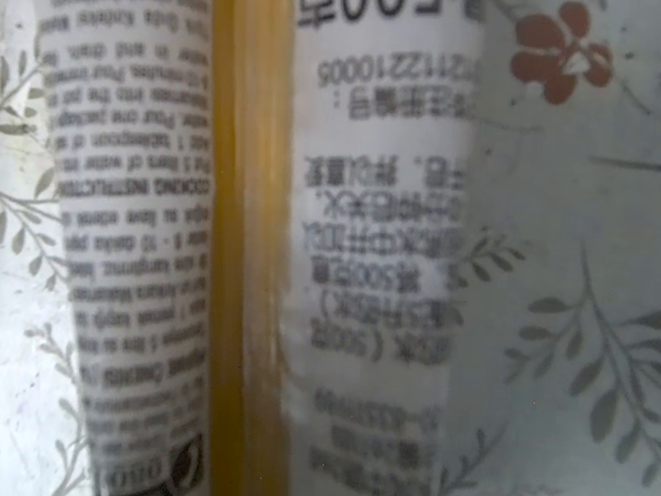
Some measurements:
Let me know the depth of the surface at (500, 140). Round it. Answer in a sentence.
Answer: That's 11 centimetres.
Give me the range from the camera to the surface at (580, 38). Round it. Answer in a sentence.
Answer: I'd estimate 11 centimetres.
Determine the distance from the surface at (637, 306) to the surface at (580, 38). Round it. Tell me briefly.
Answer: Approximately 5 centimetres.
Estimate the camera's range to the surface at (637, 306). Round it. Answer in a sentence.
Answer: It's roughly 12 centimetres from the lens.
Report the depth value at the surface at (30, 474). Round it. Answer in a sentence.
Answer: It's 12 centimetres away.
